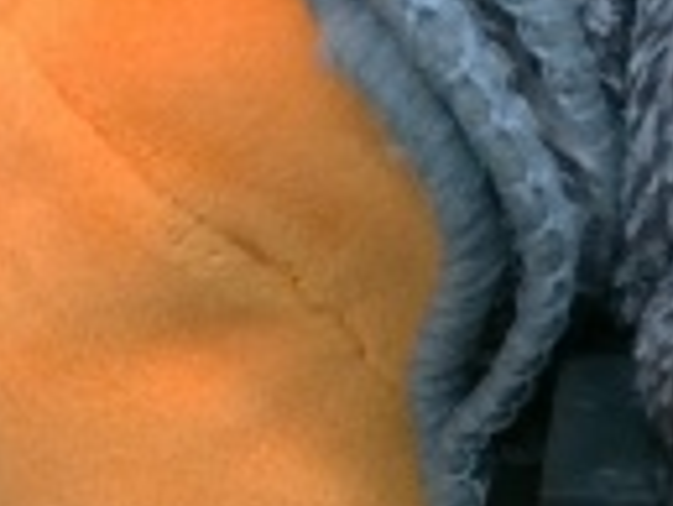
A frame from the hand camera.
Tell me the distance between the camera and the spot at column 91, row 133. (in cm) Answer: 12.0 centimetres
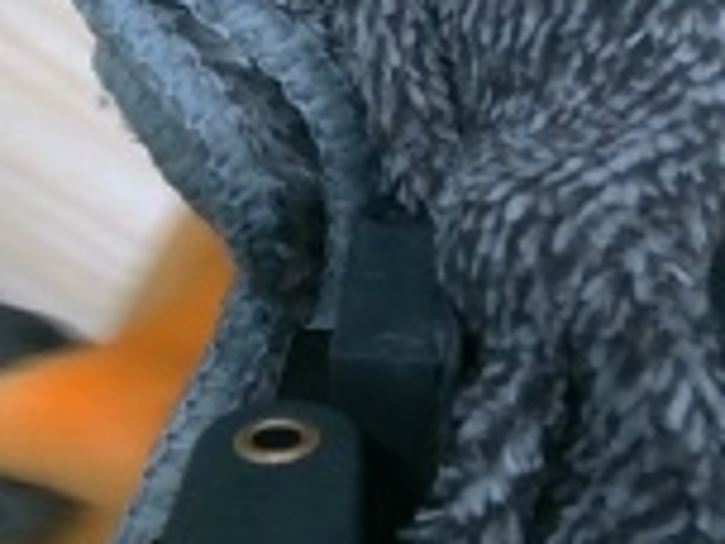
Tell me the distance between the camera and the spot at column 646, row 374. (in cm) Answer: 6.8 centimetres
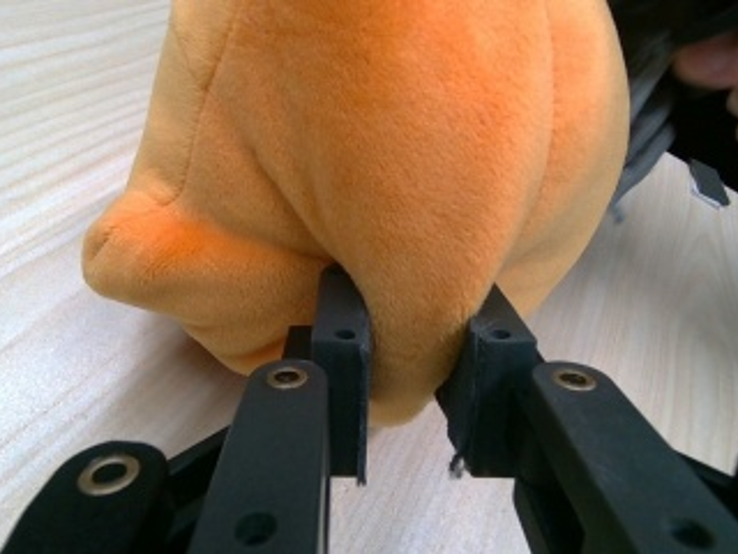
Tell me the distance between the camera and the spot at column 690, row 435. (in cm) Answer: 18.6 centimetres
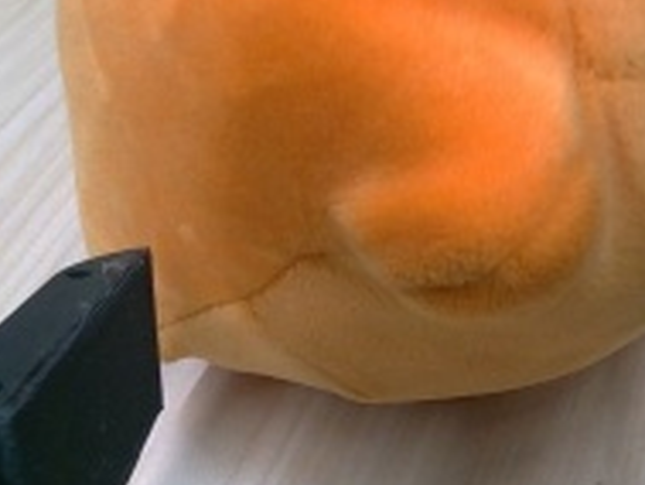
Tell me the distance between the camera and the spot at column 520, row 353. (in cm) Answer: 10.6 centimetres
